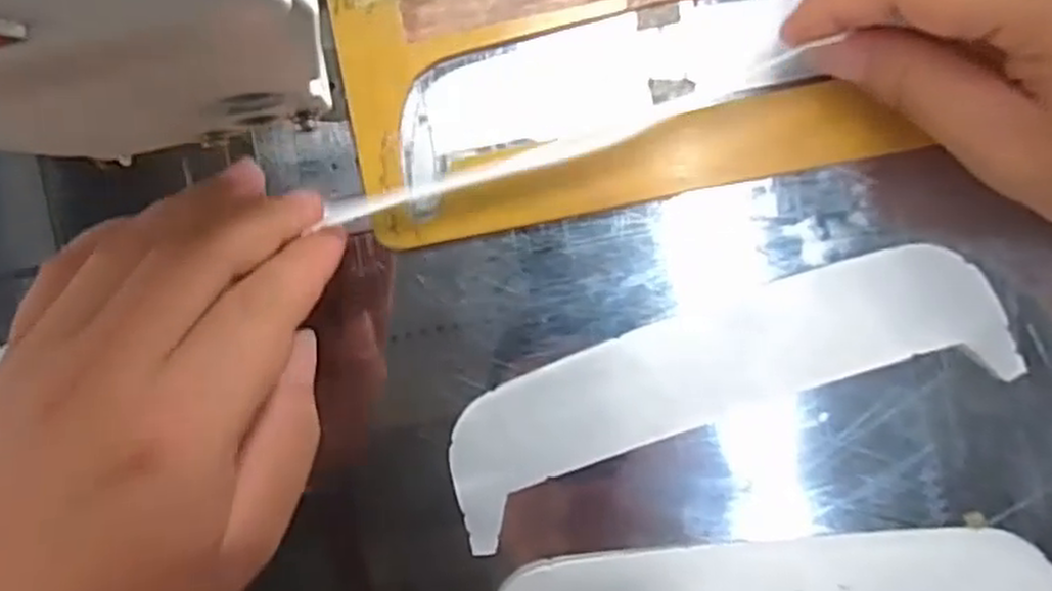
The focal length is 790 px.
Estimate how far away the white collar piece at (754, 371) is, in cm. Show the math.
Edge pixels: (450, 479), (997, 298)
Real span ≈ 20.2 cm
Span in the image = √((997 − 450)² + (479 − 298)²) = 576 px
Distance = focal length × real span / span in the image = 790 × 20.2 / 576 = 27.7 cm
